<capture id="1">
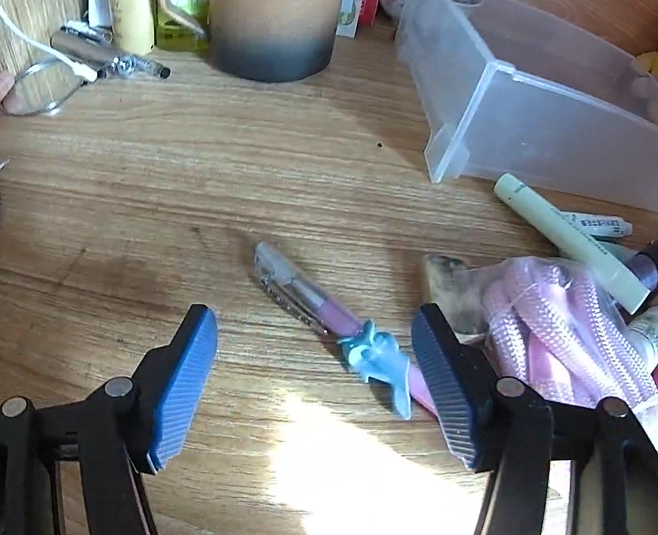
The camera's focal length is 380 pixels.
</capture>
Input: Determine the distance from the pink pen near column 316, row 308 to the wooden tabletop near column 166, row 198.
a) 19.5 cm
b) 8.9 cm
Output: b)
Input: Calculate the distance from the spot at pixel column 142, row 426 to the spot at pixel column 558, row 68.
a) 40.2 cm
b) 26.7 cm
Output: a)
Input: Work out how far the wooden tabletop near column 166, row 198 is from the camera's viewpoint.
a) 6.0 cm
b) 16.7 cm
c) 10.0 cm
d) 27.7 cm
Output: b)
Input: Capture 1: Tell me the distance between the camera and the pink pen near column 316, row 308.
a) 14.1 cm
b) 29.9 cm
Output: a)
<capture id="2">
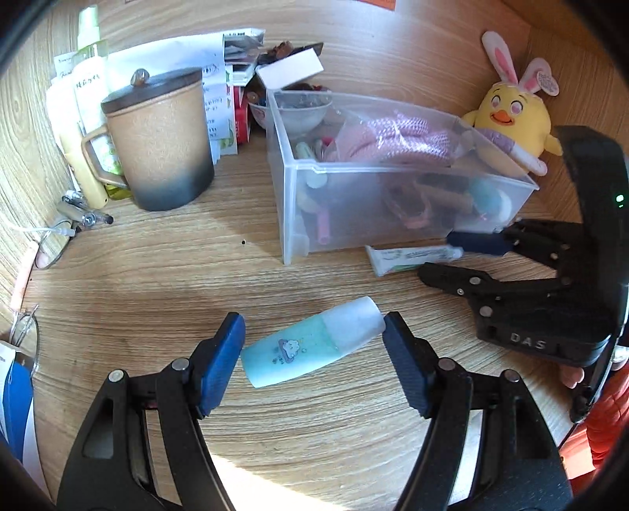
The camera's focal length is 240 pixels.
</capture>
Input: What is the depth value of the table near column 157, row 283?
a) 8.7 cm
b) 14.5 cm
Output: b)
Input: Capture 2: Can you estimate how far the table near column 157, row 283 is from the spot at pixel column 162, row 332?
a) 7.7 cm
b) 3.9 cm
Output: b)
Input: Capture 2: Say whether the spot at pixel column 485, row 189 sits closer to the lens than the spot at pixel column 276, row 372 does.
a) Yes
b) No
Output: b)
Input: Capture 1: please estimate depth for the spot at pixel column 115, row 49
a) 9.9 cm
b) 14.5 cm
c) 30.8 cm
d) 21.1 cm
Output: d)
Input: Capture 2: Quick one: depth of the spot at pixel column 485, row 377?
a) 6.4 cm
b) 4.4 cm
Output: a)
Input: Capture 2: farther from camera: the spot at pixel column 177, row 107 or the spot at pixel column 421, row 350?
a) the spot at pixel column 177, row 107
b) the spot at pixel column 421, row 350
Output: a)
